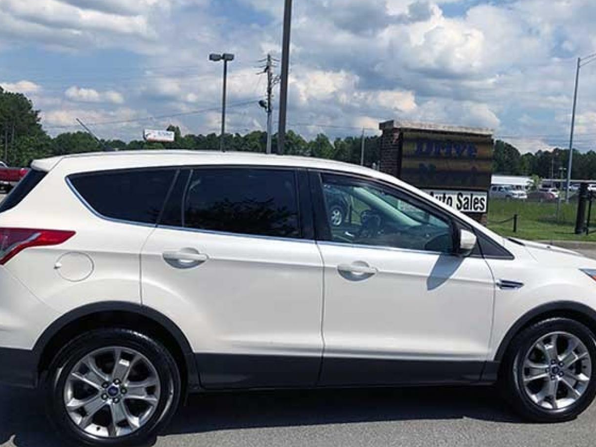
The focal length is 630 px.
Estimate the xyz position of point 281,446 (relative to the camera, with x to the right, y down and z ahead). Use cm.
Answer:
(-10, 138, 393)

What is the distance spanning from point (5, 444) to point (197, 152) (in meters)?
2.19

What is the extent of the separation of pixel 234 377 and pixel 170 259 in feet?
2.79

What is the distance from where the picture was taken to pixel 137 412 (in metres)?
3.87

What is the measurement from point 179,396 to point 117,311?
664 millimetres

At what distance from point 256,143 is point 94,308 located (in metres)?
54.3

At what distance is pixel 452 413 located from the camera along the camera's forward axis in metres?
4.54

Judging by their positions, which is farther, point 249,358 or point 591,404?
point 591,404

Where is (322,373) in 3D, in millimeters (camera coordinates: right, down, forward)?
(159, 964, 4055)

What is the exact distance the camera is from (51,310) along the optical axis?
367cm

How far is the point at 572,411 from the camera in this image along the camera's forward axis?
14.5ft

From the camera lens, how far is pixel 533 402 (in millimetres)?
4355

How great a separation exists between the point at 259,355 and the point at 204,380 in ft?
1.22

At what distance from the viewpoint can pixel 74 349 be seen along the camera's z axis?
3.72 m

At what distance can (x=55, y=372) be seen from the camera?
12.2ft

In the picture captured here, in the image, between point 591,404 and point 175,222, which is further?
point 591,404

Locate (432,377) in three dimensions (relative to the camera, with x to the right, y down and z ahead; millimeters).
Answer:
(895, 1031, 4228)

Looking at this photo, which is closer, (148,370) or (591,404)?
(148,370)

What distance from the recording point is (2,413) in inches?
169

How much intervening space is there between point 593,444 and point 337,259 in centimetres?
202

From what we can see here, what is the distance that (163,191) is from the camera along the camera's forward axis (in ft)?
13.0
